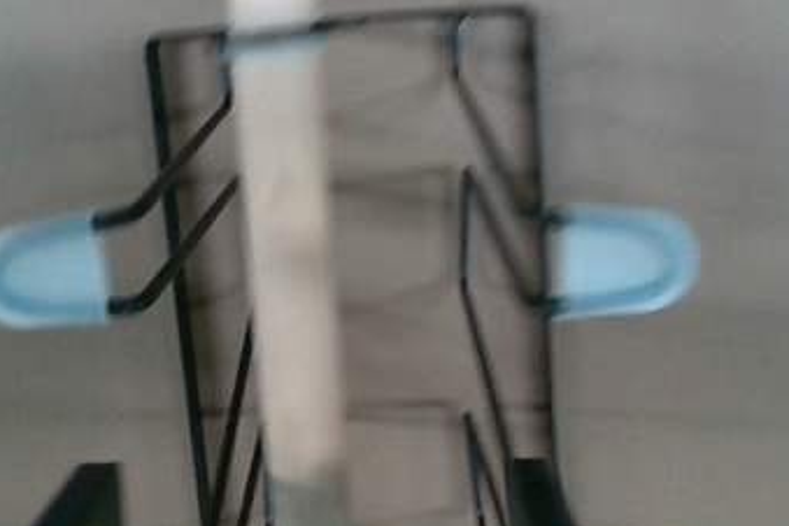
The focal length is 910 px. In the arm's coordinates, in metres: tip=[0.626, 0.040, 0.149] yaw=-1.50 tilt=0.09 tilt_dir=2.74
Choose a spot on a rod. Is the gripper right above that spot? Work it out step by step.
Rod: at (292, 287)
Spot straight below the gripper: (316, 497)
Gap right in the picture: about -0.002 m
Gap up in the picture: about 0.041 m
Picture right, in the arm's axes = (cos(yaw), sin(yaw)) = (cos(-1.50), sin(-1.50)) = (0.071, -0.997)
Picture up, in the arm's axes = (-sin(yaw), cos(yaw)) = (0.997, 0.071)
Move = gap right * picture right + gap up * picture up = -0.002 * (0.071, -0.997) + 0.041 * (0.997, 0.071) = (0.041, 0.005) m
Target = tip + move = (0.626, 0.040) + (0.041, 0.005) = (0.667, 0.045) m
Distance to move = sqrt(0.041^2 + 0.005^2) = 0.041 m
Lined up (within 0.02 m)? 0.041 >= 0.02, so no
